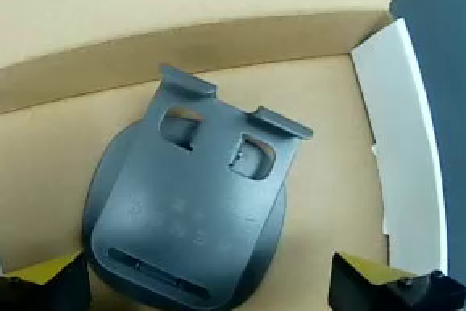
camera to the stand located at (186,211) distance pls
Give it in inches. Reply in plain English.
In camera coordinates, the stand located at (186,211) has a depth of 5.2 inches.
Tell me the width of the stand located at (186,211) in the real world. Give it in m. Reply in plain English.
A gripper closing on the stand located at (186,211) needs an opening of about 0.086 meters.
